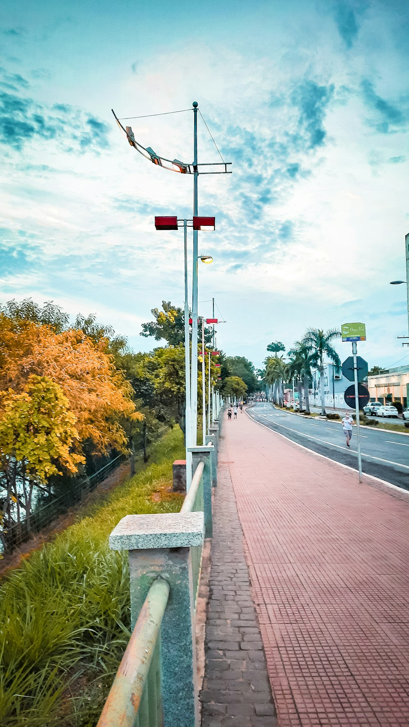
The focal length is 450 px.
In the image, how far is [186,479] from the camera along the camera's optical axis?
10.2m

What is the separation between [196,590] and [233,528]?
326 cm

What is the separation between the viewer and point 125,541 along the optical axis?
2.11m

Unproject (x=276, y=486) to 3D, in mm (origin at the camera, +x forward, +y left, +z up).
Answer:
(11117, -1765, -3000)

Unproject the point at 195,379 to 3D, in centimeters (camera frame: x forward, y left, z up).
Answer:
(1105, 22, -40)

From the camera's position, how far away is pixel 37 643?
11.8ft

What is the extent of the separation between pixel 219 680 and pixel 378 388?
74284mm

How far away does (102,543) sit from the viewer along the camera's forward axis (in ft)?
19.7

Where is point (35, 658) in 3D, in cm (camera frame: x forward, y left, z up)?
(357, 133, -232)

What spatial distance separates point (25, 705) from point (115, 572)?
61.2 inches

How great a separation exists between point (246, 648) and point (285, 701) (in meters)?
0.65

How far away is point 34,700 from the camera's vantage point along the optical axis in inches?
129

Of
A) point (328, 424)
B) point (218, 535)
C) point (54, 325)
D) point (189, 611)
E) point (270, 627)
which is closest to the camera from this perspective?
point (189, 611)

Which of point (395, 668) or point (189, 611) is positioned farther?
point (395, 668)

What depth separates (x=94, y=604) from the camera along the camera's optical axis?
425 cm

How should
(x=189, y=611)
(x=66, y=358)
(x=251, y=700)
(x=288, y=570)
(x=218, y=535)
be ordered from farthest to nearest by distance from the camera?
1. (x=66, y=358)
2. (x=218, y=535)
3. (x=288, y=570)
4. (x=251, y=700)
5. (x=189, y=611)

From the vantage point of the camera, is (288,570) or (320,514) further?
(320,514)

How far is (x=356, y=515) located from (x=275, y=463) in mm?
7373

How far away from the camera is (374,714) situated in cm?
303

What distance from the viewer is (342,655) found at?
12.0 ft

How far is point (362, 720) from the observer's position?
9.78 ft

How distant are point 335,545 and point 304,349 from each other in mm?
55206

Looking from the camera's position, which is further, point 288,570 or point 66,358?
point 66,358
